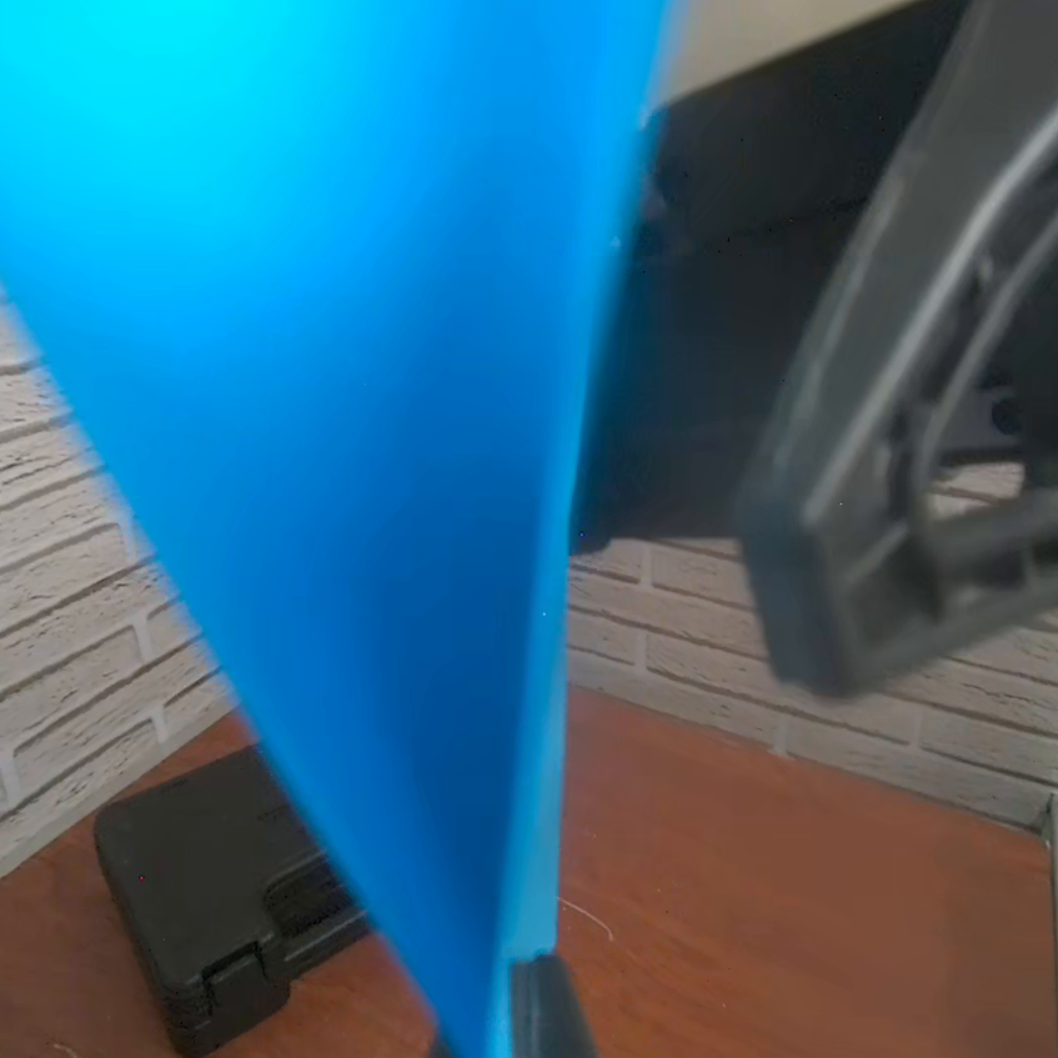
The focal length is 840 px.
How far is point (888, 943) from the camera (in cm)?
58.6
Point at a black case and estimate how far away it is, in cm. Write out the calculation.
Pixel: (216, 907)
Opposite edges: (182, 775), (280, 1010)
Apparent size = √((280 - 182)² + (1010 - 775)²) = 255 px
True size ≈ 17.8 cm
Distance = focal length · true size / apparent size = 840 · 17.8 / 255 = 58.6 cm
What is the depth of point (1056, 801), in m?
0.703
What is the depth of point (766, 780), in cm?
72.9
